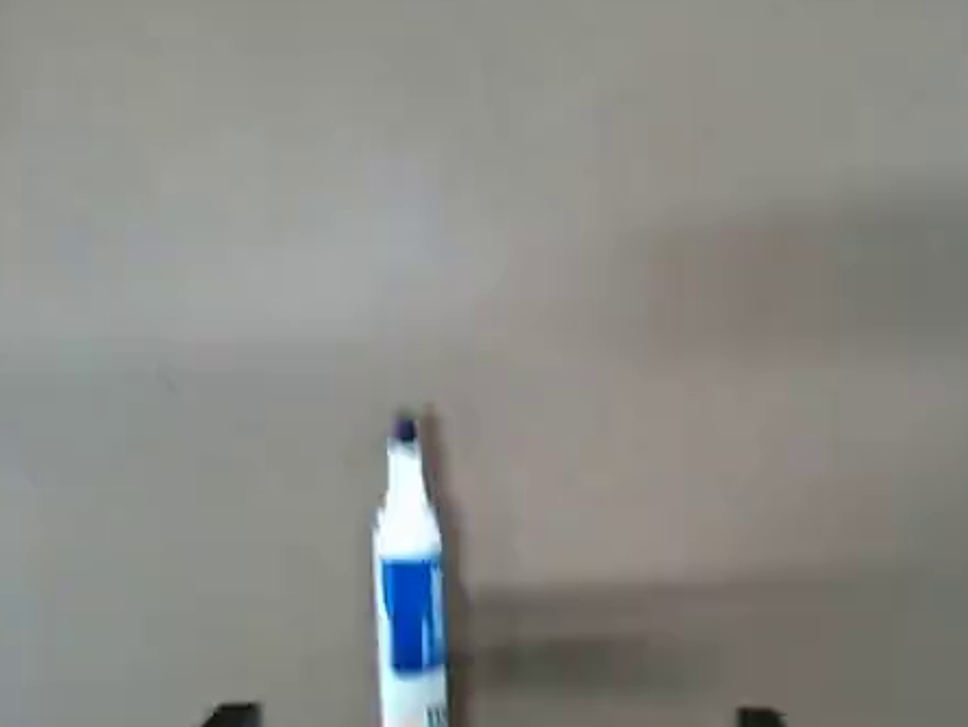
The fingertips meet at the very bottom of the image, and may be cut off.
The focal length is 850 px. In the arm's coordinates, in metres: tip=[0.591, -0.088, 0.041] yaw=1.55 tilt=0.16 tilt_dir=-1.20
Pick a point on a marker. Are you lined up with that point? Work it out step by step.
Marker: pixel (410, 632)
Going straight down, the gripper lands at: (540, 634)
Gap right in the picture ≈ -0.026 m
Gap up in the picture ≈ 0.004 m
Picture right, in the arm's axes = (cos(yaw), sin(yaw)) = (cos(1.55), sin(1.55)) = (0.021, 1.000)
Picture up, in the arm's axes = (-sin(yaw), cos(yaw)) = (-1.000, 0.021)
Move = gap right × picture right + gap up × picture up = -0.026 × (0.021, 1.000) + 0.004 × (-1.000, 0.021) = (-0.005, -0.026) m
Goal = tip + move = (0.591, -0.088) + (-0.005, -0.026) = (0.586, -0.114) m
Length of the move = √((-0.005)² + (-0.026)²) = 0.026 m
Lined up (within 0.02 m)? 0.026 ≥ 0.02, so no
